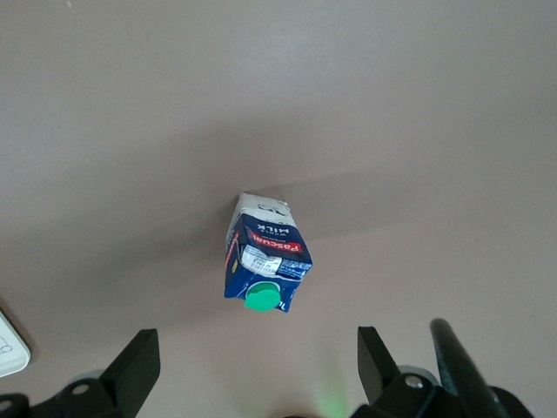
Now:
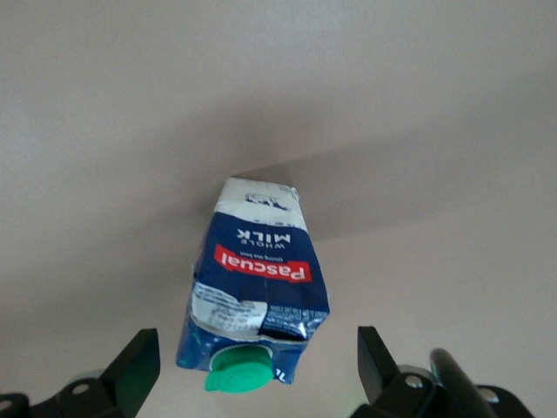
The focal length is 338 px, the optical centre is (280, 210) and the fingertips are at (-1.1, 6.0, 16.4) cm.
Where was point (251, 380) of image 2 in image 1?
[268, 302]
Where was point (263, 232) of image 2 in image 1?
[272, 226]
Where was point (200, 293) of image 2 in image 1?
[248, 250]
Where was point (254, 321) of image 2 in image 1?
[274, 267]
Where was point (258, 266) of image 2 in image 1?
[272, 243]
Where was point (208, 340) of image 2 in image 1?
[249, 276]
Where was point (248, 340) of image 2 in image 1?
[270, 276]
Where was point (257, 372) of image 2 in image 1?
[272, 296]
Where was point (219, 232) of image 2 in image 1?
[248, 224]
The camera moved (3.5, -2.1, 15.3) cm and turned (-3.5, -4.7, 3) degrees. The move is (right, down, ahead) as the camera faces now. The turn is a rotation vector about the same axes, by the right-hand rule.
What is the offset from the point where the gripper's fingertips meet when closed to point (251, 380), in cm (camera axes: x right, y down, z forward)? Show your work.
Same point in image 1: (268, 302)
Lens distortion: small
With the camera's turn undone = (268, 302) rotated by (3.5, 4.7, -3) degrees = (300, 280)
Shift in y = 280 - 380 = -100 px
Pixels from centre = 280 - 210 = 70 px
Depth = (focal length * move down - pixels from centre * move ahead) / shift = (338 * (-2.1) - 70 * 15.3) / (-100) = (-709.8 - 1071) / (-100) = -1780.8 / (-100) = 17.8 cm
Right of the camera: about -1.6 cm
Down from the camera: about 9.1 cm
Offset = (right, down, depth) - fingertips = (-1.6, 9.1, 17.8) - (-1.1, 6.0, 16.4) = (-0.5, 3.1, 1.4) cm
Between the fingers? no
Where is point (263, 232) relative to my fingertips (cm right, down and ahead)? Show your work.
Same point in image 1: (272, 226)
Lens distortion: small
With the camera's turn undone = (272, 226) rotated by (3.5, 4.7, -3) degrees = (300, 205)
Shift in x = 300 - 263 = 37 px
Pixels from centre = 300 - 280 = 20 px
Depth = (focal length * move right - pixels from centre * move ahead) / shift = (338 * 3.5 - 20 * 15.3) / 37 = (1183 - 306) / 37 = 877 / 37 = 23.7 cm
Right of the camera = (x - centre x) * depth / focal length = (263 - 280) * 23.7 / 338 = -1.2 cm
Down from the camera = (y - centre y) * depth / focal length = (232 - 210) * 23.7 / 338 = 1.5 cm
Offset = (right, down, depth) - fingertips = (-1.2, 1.5, 23.7) - (-1.1, 6.0, 16.4) = (-0.1, -4.5, 7.3) cm
Between the fingers? no
